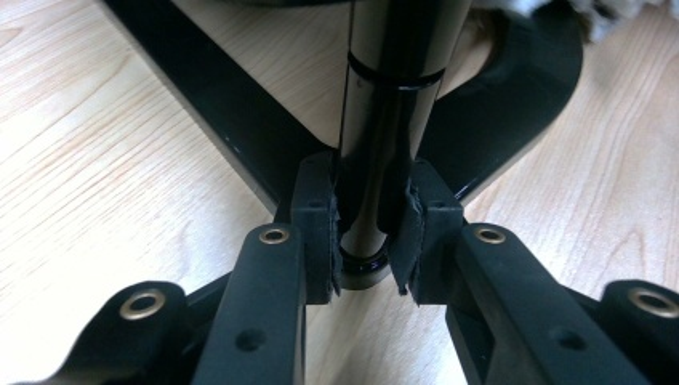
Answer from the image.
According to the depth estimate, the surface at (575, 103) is 0.166 m from the camera.
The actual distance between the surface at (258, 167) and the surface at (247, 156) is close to 0.006 m.
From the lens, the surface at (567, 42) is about 0.167 m away.
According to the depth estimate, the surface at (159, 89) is 0.160 m from the camera.
